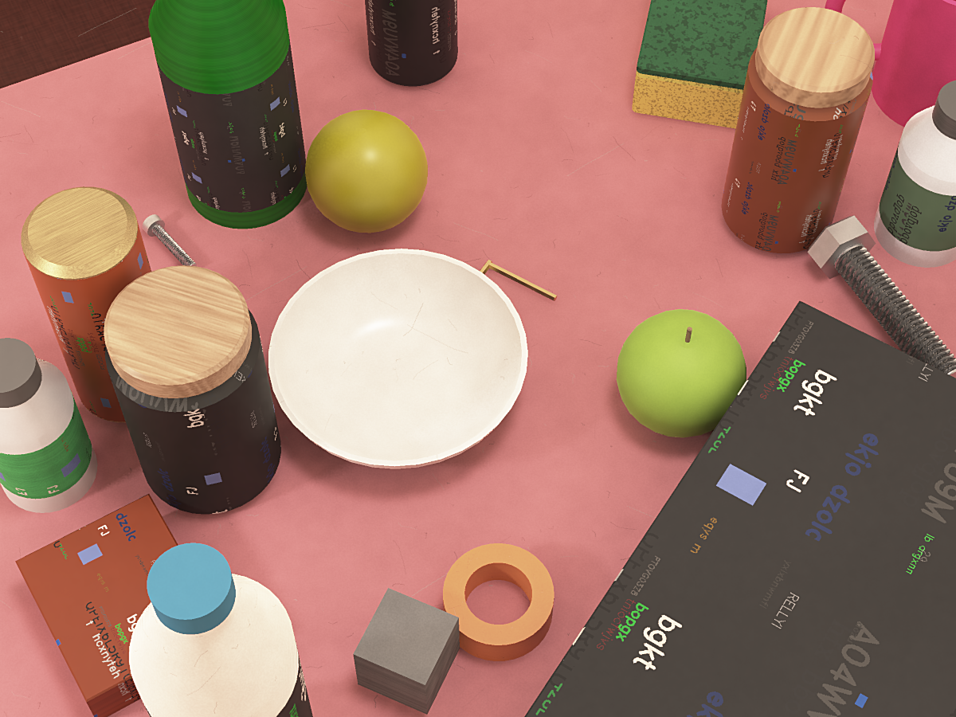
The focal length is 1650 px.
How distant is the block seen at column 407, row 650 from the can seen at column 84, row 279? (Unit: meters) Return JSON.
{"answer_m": 0.221}
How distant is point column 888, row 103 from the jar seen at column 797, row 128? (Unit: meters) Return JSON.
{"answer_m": 0.165}
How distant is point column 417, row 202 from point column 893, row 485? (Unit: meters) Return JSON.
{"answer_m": 0.295}
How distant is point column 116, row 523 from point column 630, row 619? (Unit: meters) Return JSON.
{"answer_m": 0.250}
